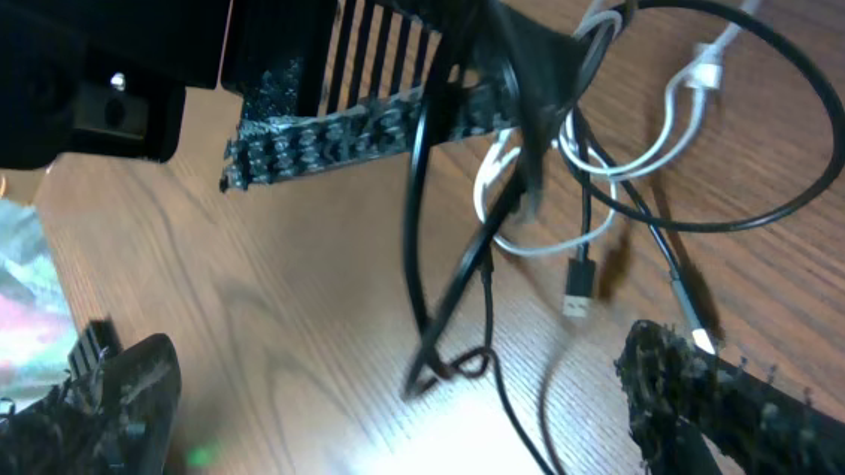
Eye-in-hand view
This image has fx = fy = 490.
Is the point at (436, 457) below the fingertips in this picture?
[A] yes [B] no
A
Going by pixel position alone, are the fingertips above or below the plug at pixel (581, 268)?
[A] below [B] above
A
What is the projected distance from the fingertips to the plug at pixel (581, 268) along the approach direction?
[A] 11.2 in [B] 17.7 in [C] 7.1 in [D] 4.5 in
C
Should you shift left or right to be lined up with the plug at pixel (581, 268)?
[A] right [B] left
A
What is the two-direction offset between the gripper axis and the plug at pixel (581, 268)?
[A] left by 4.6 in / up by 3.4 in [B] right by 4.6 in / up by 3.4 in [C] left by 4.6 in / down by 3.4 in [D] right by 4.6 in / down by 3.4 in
D
